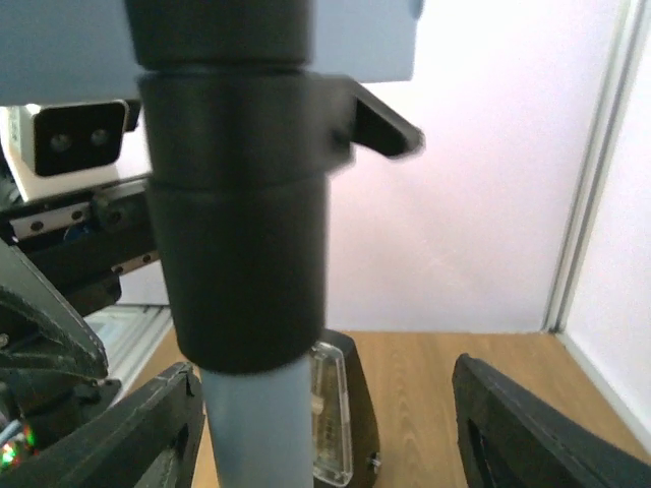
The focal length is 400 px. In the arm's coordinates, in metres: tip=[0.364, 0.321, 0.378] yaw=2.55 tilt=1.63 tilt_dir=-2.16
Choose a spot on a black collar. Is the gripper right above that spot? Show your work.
Black collar: at (239, 254)
Spot straight below the gripper: below the image
Error right in the image: about -0.016 m
Error up in the image: about -0.014 m (as if seen from straight overhead; perspective puts the point's pixel above the landing spot)
Image right, in the arm's axes = (cos(yaw), sin(yaw)) = (cos(2.55), sin(2.55)) = (-0.830, 0.558)
Image up, in the arm's axes = (-sin(yaw), cos(yaw)) = (-0.558, -0.830)
Move = error right * image right + error up * image up = -0.016 * (-0.830, 0.558) + (-0.014) * (-0.558, -0.830) = (0.021, 0.003) m
Target = tip + move = (0.364, 0.321) + (0.021, 0.003) = (0.385, 0.324) m
Length of the move = sqrt(0.021^2 + 0.003^2) = 0.021 m
Lined up (within 0.02 m)? 0.021 >= 0.02, so no
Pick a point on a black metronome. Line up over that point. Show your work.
Black metronome: at (344, 422)
Spot straight below the gripper: below the image
Error right in the image: about 0.018 m
Error up in the image: about 0.211 m
Image right, in the arm's axes = (cos(yaw), sin(yaw)) = (cos(2.55), sin(2.55)) = (-0.830, 0.558)
Image up, in the arm's axes = (-sin(yaw), cos(yaw)) = (-0.558, -0.830)
Move = error right * image right + error up * image up = 0.018 * (-0.830, 0.558) + 0.211 * (-0.558, -0.830) = (-0.133, -0.165) m
Target = tip + move = (0.364, 0.321) + (-0.133, -0.165) = (0.231, 0.156) m
Length of the move = sqrt((-0.133)^2 + (-0.165)^2) = 0.212 m
Lined up before moving (within 0.02 m)? 0.212 >= 0.02, so no
